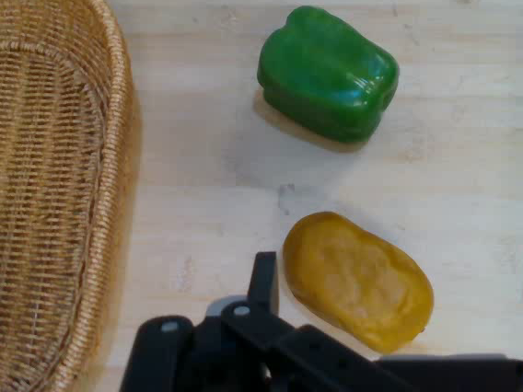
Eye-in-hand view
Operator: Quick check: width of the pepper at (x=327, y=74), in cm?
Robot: 8.6
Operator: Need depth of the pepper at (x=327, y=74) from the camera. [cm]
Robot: 34.0
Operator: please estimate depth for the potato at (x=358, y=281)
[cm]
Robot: 30.8
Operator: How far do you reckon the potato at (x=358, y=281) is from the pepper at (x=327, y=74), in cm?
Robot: 12.5
